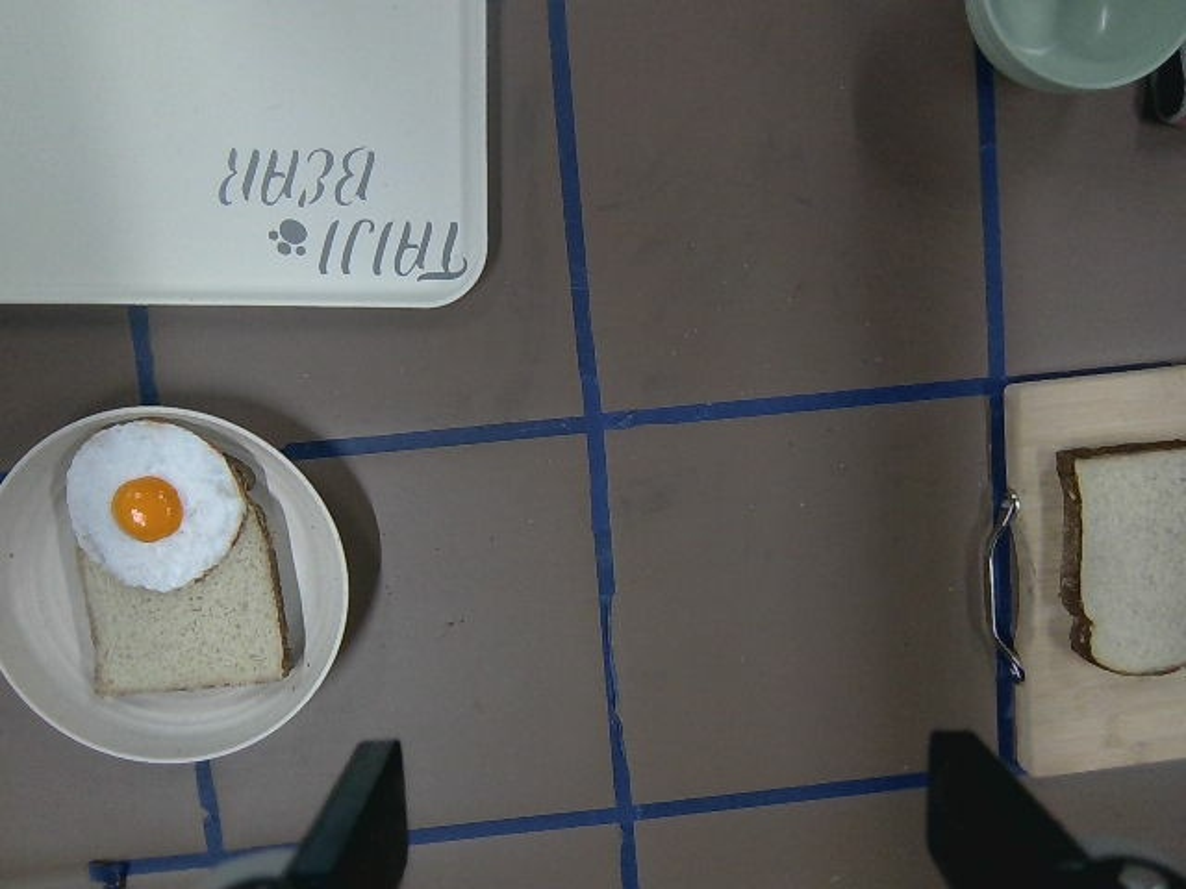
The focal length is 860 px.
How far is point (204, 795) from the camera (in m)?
0.51
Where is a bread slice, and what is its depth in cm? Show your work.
Position in the image: (1122, 591)
Opposite edges: (1121, 445), (1121, 671)
Size in pixels = 671 - 445 = 226 px
Actual size ~ 13.1 cm
Depth = focal length * actual size / size in pixels = 860 * 13.1 / 226 = 49.8 cm
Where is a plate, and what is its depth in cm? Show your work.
Position in the image: (47, 656)
Opposite edges: (174, 410), (174, 762)
Size in pixels = 762 - 410 = 352 px
Actual size ~ 19.7 cm
Depth = focal length * actual size / size in pixels = 860 * 19.7 / 352 = 48.1 cm
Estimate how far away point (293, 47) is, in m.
0.46
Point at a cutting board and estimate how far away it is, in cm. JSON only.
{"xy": [1088, 717], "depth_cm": 51.4}
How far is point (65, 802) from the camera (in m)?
0.50
